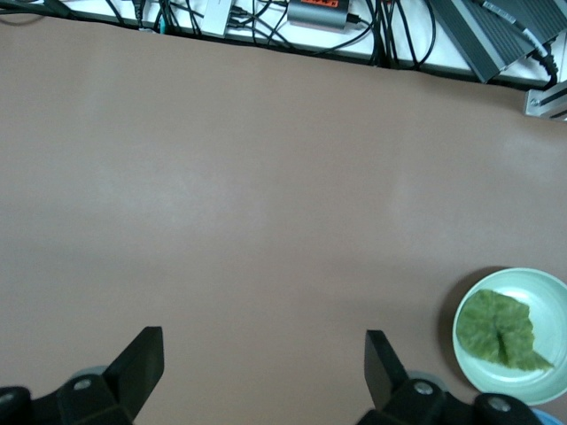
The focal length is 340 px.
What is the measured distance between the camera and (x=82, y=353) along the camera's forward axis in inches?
21.00

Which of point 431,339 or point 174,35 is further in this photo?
point 174,35

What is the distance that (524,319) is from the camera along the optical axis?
507mm

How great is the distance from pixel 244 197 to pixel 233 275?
124 millimetres

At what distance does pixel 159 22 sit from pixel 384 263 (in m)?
0.531

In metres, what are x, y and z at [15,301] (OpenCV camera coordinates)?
(-0.430, 0.135, 0.540)

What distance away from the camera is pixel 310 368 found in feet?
1.723

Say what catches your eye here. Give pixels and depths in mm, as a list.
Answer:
- lettuce (503, 329): 507 mm
- green plate (549, 289): 507 mm

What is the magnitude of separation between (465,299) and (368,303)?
5.57 inches

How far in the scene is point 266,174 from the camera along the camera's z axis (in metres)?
0.541

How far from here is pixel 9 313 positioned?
53.9 centimetres

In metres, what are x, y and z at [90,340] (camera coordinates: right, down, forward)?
(-0.307, 0.195, 0.534)

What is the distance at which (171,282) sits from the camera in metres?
0.536

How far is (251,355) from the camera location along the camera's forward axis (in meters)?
0.528

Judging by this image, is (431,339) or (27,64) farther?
(27,64)

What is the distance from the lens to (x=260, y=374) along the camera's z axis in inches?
20.71

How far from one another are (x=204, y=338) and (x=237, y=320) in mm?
59
